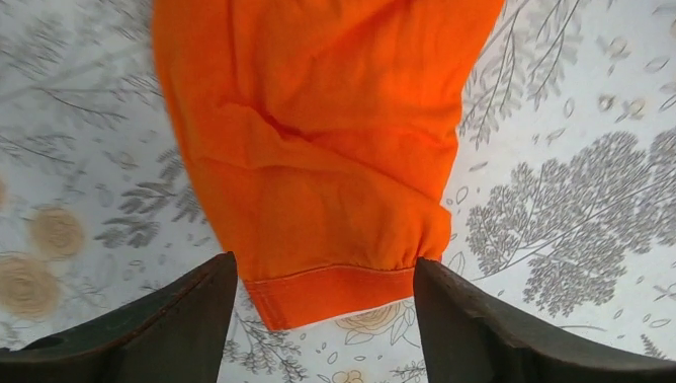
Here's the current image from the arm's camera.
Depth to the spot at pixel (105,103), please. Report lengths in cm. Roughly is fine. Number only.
20
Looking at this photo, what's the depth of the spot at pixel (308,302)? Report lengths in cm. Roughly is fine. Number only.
20
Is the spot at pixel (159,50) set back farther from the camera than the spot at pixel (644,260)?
no
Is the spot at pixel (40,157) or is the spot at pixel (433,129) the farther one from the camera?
spot at pixel (40,157)
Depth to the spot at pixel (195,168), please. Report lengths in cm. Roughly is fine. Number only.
19
